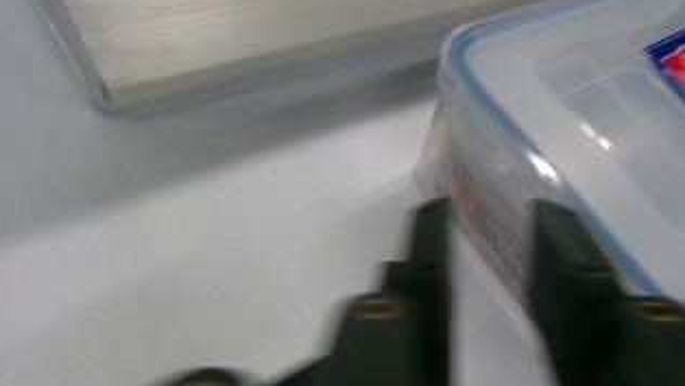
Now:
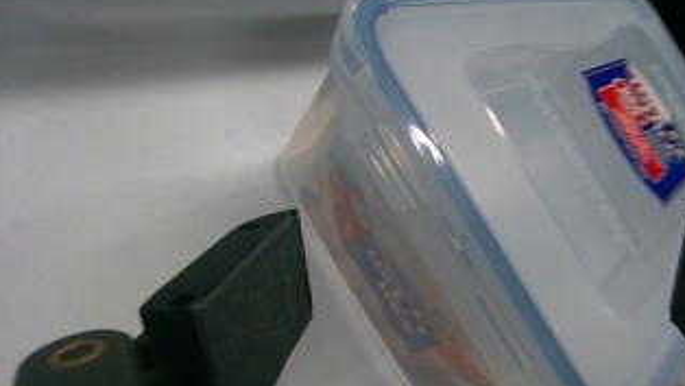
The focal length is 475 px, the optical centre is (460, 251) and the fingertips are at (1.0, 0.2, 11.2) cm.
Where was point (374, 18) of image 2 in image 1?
[462, 50]
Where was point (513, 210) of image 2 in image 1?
[584, 166]
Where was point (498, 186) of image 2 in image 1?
[569, 151]
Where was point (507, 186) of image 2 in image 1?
[575, 148]
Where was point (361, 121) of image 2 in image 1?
[461, 120]
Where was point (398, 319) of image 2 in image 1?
[515, 269]
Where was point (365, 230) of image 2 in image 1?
[481, 204]
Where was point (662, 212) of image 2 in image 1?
out of view
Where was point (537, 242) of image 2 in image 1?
[608, 188]
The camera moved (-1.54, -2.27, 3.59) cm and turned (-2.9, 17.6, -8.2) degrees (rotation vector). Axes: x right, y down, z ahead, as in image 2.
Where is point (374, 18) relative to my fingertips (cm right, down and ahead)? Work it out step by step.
Match in image 1: (462, 50)
Lens distortion: small
Without the rotation = (462, 50) rotated by (2.9, -17.6, 8.2) degrees = (343, 4)
Shift in x = 343 − 374 = -31 px
Pixels from centre = 343 − 460 = -117 px
Depth = (focal length × move right − pixels from centre × move ahead) / shift = (475 × (-1.54) − (-117) × 3.59) / (-31) = (-731.5 − (-420.03)) / (-31) = -311.47 / (-31) = 10.0 cm
Right of the camera = (x − centre x) × depth / focal length = (374 − 460) × 10.0 / 475 = -1.8 cm
Down from the camera = (y − centre y) × depth / focal length = (18 − 251) × 10.0 / 475 = -4.9 cm
Offset = (right, down, depth) − fingertips = (-1.8, -4.9, 10.0) − (1.0, 0.2, 11.2) = (-2.8, -5.1, -1.2) cm
Is that point where the fingertips would close? no
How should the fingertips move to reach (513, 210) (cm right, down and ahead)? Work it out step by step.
Match in image 1: (584, 166)
Lens distortion: small
Without the rotation = (584, 166) rotated by (2.9, -17.6, 8.2) degrees = (448, 152)
Shift in x = 448 − 513 = -65 px
Pixels from centre = 448 − 460 = -12 px
Depth = (focal length × move right − pixels from centre × move ahead) / shift = (475 × (-1.54) − (-12) × 3.59) / (-65) = (-731.5 − (-43.08)) / (-65) = -688.42 / (-65) = 10.6 cm
Right of the camera = (x − centre x) × depth / focal length = (513 − 460) × 10.6 / 475 = 1.2 cm
Down from the camera = (y − centre y) × depth / focal length = (210 − 251) × 10.6 / 475 = -0.9 cm
Offset = (right, down, depth) − fingertips = (1.2, -0.9, 10.6) − (1.0, 0.2, 11.2) = (0.2, -1.1, -0.6) cm
Is that point where the fingertips would close? maybe
